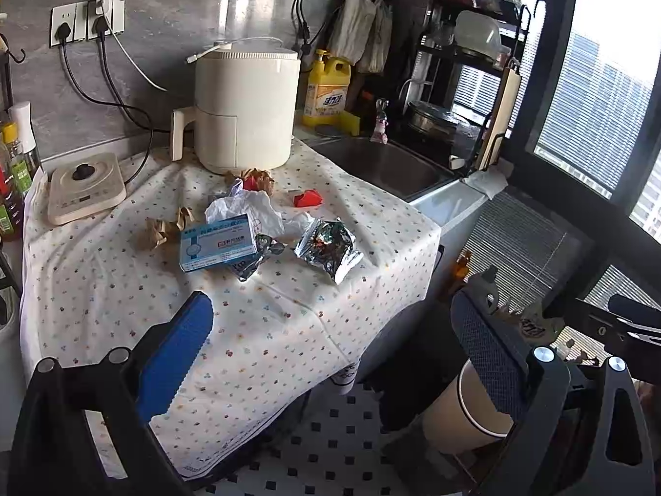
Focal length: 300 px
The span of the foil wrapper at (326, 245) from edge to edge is 3.3 inches.
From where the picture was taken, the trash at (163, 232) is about 15.3 inches away.
